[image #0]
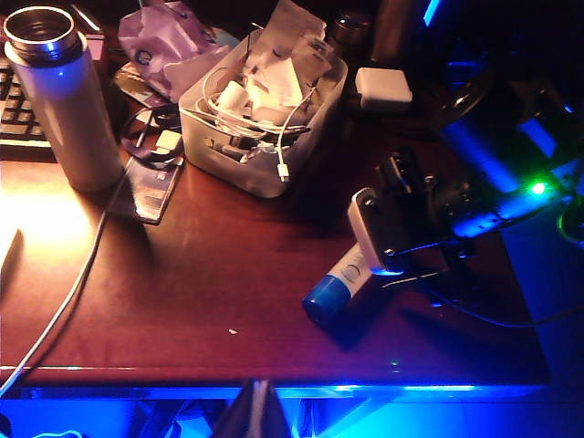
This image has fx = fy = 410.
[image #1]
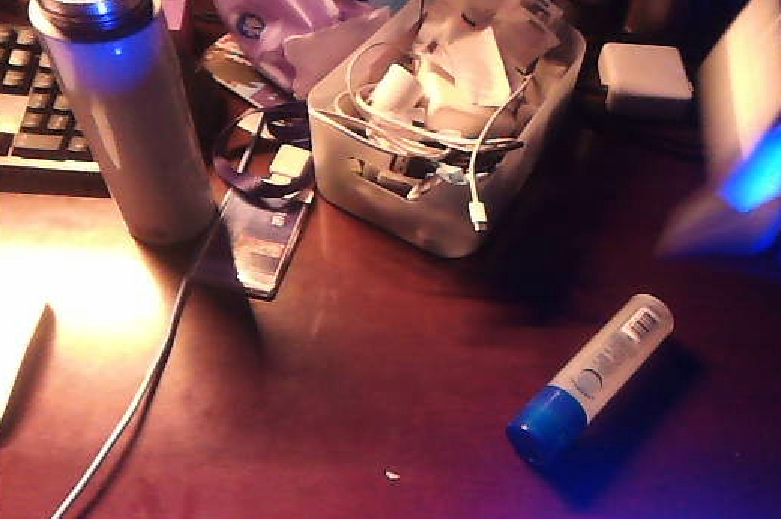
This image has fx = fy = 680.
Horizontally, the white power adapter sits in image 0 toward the right.
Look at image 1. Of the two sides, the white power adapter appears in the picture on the right.
